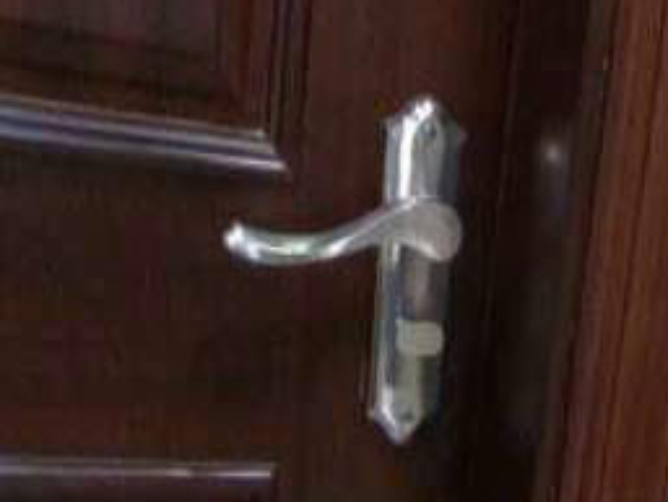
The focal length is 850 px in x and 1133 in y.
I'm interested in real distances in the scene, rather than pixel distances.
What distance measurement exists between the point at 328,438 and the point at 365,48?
0.170 m

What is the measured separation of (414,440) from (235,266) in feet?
0.429

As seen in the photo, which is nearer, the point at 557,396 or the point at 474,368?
the point at 557,396

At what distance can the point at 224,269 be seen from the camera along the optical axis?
1.586ft

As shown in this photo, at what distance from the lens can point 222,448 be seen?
19.67 inches

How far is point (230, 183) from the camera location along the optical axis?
0.476 meters

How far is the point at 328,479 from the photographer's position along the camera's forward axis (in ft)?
1.671

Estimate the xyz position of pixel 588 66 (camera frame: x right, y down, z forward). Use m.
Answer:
(0.126, -0.069, 0.407)

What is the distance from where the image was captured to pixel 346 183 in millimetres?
482

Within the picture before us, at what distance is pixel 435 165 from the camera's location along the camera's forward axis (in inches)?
19.03

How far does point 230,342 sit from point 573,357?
192mm

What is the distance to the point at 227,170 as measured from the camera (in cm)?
47.5

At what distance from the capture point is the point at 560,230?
425mm

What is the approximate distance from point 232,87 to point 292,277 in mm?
83

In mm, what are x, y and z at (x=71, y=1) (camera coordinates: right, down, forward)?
(-125, -92, 454)

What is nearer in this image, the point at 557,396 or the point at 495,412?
the point at 557,396

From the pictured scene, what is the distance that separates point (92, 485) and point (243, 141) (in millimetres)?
164

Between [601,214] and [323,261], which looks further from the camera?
[323,261]

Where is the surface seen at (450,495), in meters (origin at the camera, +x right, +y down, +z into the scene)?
(0.073, 0.114, 0.518)

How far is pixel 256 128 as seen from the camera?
47.2 cm

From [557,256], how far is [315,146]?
14.1cm
